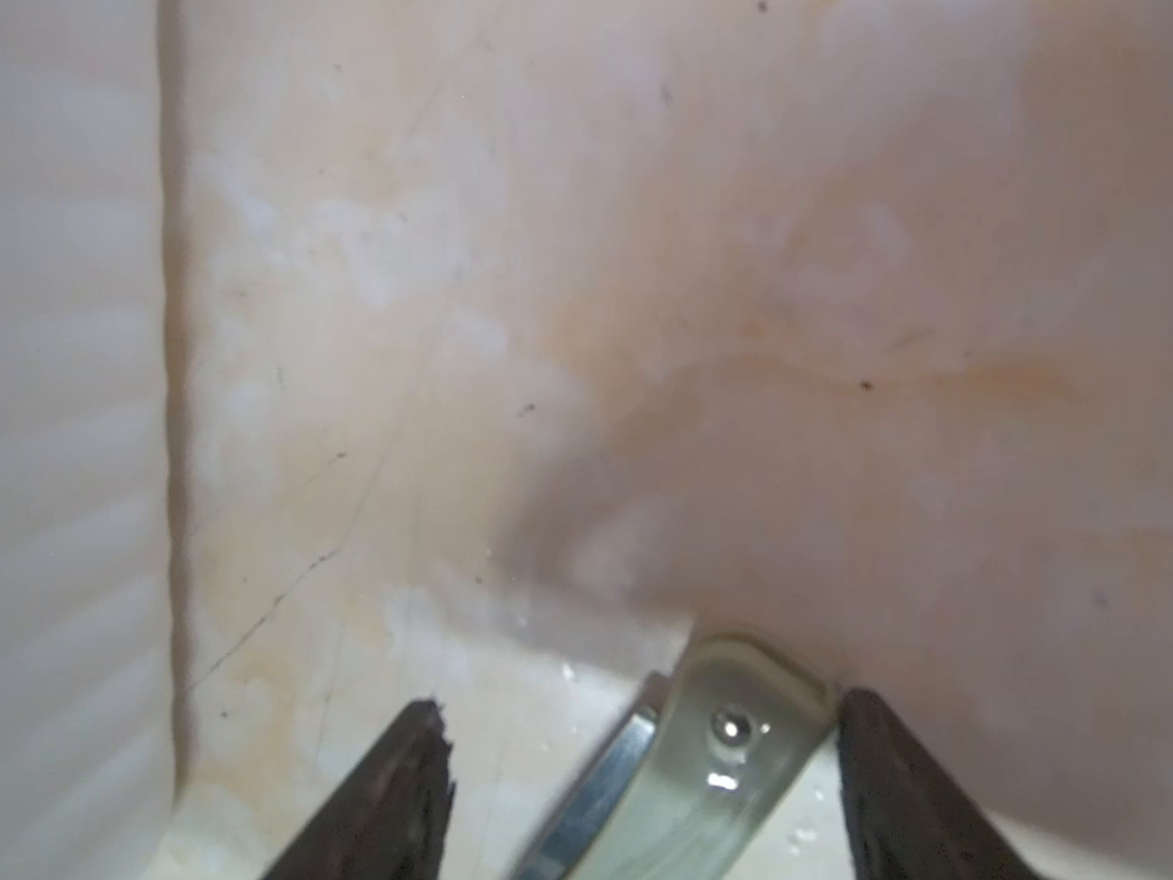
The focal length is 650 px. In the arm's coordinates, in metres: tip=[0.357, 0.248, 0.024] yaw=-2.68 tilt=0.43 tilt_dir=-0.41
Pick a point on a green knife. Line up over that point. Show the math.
Green knife: pixel (744, 744)
Where the gripper would land: (644, 725)
Offset right in the picture ≈ 0.015 m
Offset up in the picture ≈ 0.001 m
Picture right, in the arm's axes = (cos(yaw), sin(yaw)) = (cos(-2.68), sin(-2.68)) = (-0.895, -0.445)
Picture up, in the arm's axes = (-sin(yaw), cos(yaw)) = (0.445, -0.895)
Move = offset right × picture right + offset up × picture up = 0.015 × (-0.895, -0.445) + 0.001 × (0.445, -0.895) = (-0.013, -0.008) m
Target = tip + move = (0.357, 0.248) + (-0.013, -0.008) = (0.344, 0.240) m
Length of the move = √((-0.013)² + (-0.008)²) = 0.015 m
Lined up already (within 0.02 m)? 0.015 < 0.02, so yes
